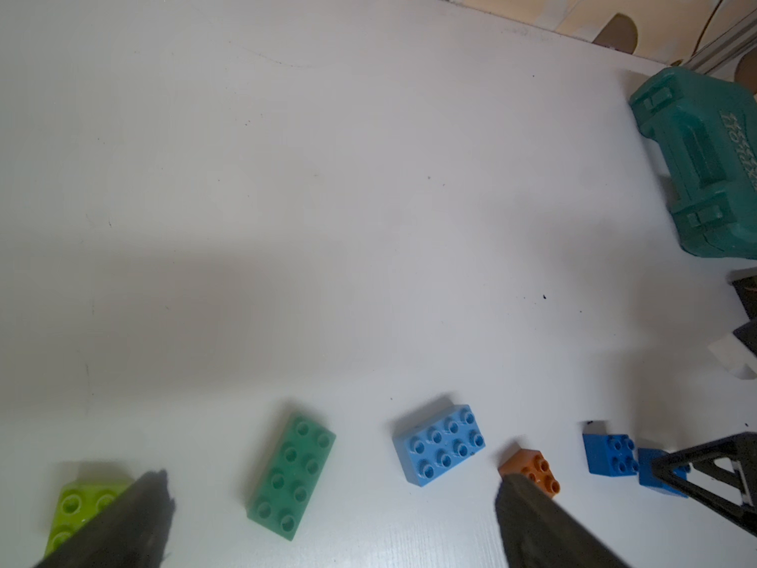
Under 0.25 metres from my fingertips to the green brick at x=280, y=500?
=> yes
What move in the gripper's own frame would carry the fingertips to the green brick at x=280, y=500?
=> 0.033 metres left / 0.107 metres down / 0.069 metres forward
